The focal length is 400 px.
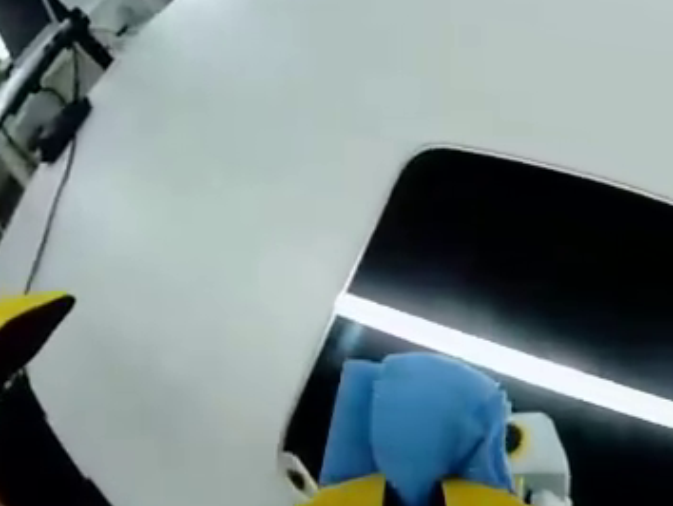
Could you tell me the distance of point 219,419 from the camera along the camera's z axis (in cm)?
16.5

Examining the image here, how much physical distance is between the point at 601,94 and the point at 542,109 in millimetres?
36

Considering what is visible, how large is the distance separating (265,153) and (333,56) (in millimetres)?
89

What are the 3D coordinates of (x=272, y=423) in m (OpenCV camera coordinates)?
(-0.028, 0.069, 0.154)

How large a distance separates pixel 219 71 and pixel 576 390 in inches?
13.38

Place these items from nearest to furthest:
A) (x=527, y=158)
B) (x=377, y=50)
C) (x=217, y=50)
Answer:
(x=527, y=158) → (x=377, y=50) → (x=217, y=50)

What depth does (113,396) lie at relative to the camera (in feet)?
0.66

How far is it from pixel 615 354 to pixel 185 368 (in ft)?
0.62

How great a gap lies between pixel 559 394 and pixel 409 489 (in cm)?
6.2

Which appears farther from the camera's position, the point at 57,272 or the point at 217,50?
the point at 217,50

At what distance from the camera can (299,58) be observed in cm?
27.0

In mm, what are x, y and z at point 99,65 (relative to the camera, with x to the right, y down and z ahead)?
(-537, -424, 708)

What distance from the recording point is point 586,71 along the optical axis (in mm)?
173

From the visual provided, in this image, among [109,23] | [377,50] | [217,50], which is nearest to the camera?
[377,50]

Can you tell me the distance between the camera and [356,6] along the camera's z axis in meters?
0.28

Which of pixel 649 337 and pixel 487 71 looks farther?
pixel 487 71

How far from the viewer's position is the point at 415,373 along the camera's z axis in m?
0.11

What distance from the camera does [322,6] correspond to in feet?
0.99

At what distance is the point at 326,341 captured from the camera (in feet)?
0.51

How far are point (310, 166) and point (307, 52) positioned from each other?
0.12 m

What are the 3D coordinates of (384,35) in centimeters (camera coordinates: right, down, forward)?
(2.8, -15.1, 24.6)

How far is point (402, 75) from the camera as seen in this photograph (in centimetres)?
21.8

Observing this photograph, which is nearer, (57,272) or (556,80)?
(556,80)
